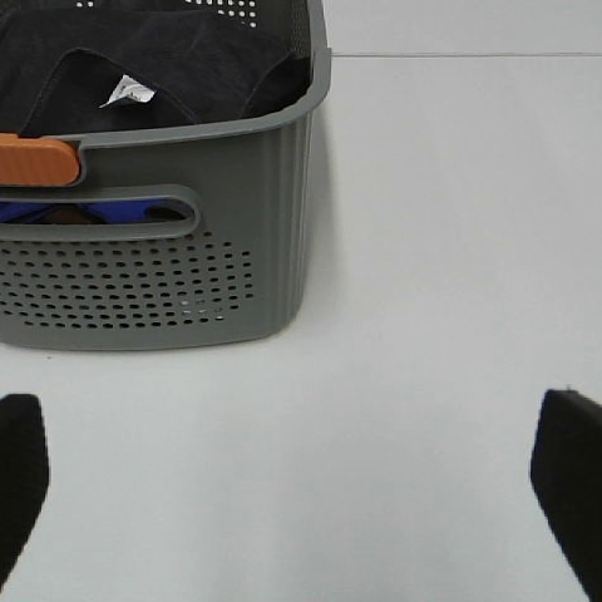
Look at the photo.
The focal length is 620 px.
- How far forward is the basket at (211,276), measured from the fingertips along where the gripper points (centimetres)? Just the number.
= 23.6
- Does the end effector need a leftward or rightward shift to align with the basket?
= left
